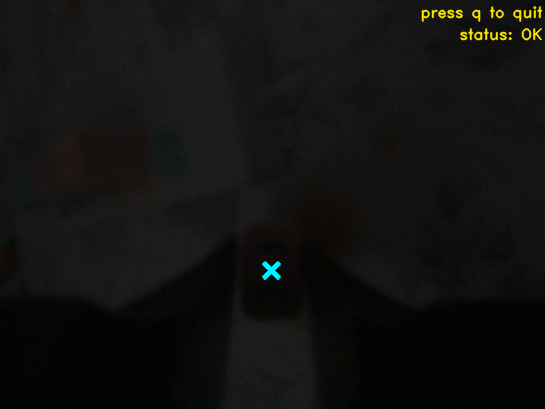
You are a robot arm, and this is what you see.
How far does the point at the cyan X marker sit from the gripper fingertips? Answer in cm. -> Something like 1.8cm.
